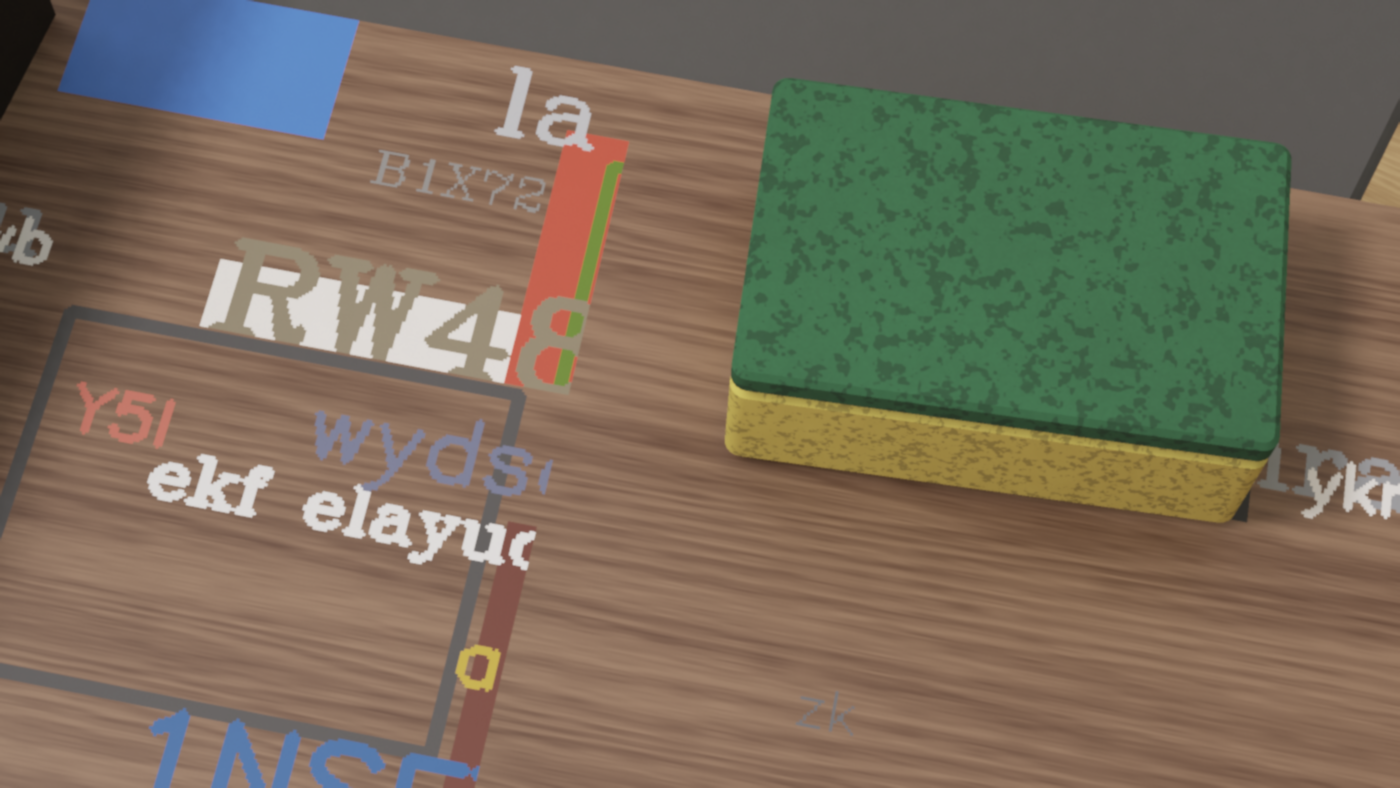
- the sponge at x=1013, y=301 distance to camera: 37.7 centimetres
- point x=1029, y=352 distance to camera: 37.3 centimetres
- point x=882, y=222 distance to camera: 38.2 centimetres
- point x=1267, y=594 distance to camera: 39.2 centimetres
